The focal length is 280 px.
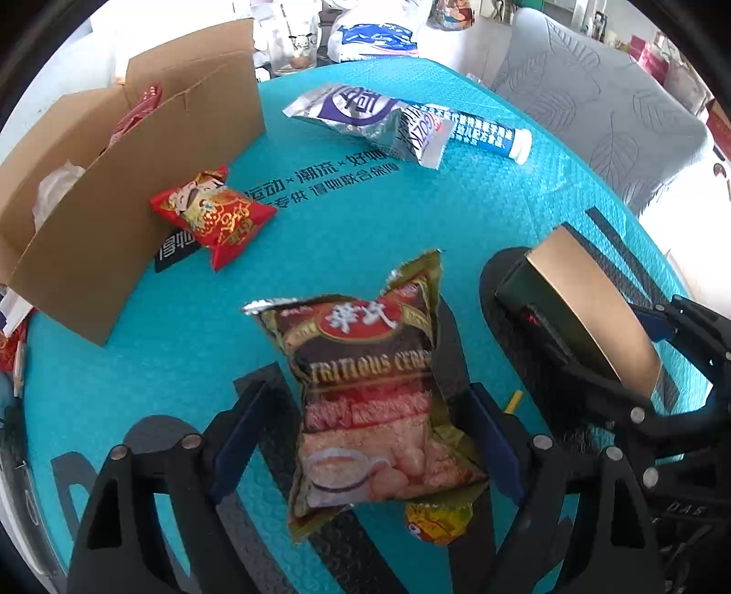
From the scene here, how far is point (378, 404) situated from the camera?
0.254ft

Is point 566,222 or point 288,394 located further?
point 566,222

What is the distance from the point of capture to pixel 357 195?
171mm

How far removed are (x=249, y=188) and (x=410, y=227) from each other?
11.8 cm

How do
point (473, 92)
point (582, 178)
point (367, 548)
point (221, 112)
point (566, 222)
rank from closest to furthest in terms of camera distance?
point (367, 548), point (221, 112), point (566, 222), point (582, 178), point (473, 92)

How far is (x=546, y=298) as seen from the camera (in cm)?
10.6

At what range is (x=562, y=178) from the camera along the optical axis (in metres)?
0.196

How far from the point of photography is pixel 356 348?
82mm

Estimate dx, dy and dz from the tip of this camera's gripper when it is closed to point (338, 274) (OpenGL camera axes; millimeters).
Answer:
(-13, 53, -14)

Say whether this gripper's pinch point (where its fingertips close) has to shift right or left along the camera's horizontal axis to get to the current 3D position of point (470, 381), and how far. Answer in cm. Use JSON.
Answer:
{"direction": "right", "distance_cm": 5.0}

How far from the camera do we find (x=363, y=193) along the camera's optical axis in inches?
6.75

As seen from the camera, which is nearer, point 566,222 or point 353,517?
point 353,517

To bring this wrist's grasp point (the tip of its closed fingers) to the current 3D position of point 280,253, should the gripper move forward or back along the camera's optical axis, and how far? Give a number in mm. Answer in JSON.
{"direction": "forward", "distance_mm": 20}

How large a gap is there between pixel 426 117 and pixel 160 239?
20.7cm

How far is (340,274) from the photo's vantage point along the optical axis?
0.144 meters

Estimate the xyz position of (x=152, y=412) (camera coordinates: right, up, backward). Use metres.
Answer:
(-0.112, -0.055, -0.109)

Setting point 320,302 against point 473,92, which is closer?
point 320,302

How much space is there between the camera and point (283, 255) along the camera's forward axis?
0.492 ft

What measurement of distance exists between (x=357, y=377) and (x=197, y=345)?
9.7 centimetres

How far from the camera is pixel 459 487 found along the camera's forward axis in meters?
0.074

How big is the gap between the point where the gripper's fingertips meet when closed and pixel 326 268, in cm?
6.2

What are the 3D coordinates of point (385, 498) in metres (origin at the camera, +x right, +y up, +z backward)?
(0.006, -0.056, -0.069)

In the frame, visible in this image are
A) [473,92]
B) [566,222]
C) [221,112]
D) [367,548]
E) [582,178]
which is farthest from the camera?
[473,92]

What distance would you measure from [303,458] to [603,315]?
13.6 cm

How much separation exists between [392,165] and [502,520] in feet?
0.751

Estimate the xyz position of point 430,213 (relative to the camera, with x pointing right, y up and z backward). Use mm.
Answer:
(41, 60, -165)
